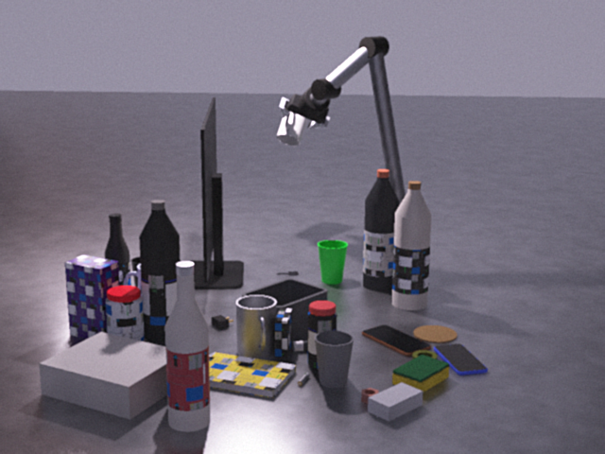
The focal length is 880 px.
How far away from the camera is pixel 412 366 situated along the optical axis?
69.88 inches

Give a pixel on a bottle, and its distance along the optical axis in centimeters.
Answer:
[187,357], 153.8 centimeters

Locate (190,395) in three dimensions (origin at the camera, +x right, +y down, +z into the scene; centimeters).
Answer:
(-19.7, 29.7, 155.8)

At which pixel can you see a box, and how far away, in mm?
(89,293), 1945 mm

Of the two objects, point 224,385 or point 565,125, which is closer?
point 224,385

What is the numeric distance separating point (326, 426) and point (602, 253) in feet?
4.49

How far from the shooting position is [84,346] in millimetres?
1774

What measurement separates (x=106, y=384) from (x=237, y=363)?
30.0cm

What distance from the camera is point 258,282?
2.36m

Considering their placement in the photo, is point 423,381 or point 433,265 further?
point 433,265

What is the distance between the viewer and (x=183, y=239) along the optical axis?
274.8 centimetres

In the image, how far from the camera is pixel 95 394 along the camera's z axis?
164.3cm

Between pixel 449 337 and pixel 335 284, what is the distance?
444mm

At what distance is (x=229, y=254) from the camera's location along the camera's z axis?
102.32 inches

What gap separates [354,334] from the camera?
201.8 cm

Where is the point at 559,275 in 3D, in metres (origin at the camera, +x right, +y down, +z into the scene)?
(0.706, 0.134, 2.434)

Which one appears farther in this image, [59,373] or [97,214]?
[97,214]

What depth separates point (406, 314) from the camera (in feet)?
7.02

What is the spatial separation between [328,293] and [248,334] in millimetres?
453
